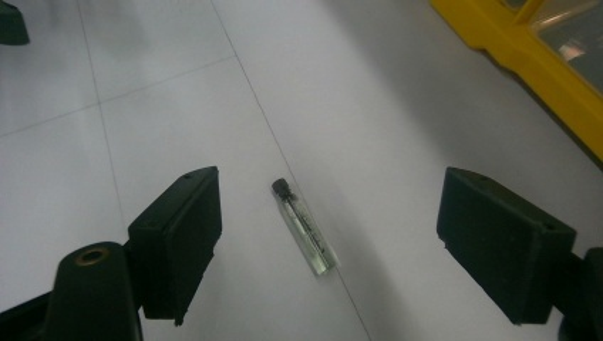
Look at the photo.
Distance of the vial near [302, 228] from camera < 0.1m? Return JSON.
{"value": false}
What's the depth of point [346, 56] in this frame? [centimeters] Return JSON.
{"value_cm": 20.6}
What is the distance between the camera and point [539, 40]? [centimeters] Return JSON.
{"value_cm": 17.1}
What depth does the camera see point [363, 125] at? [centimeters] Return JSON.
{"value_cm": 18.4}
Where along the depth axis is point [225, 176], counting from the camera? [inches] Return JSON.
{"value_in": 6.8}
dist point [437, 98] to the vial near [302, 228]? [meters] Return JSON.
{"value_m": 0.117}
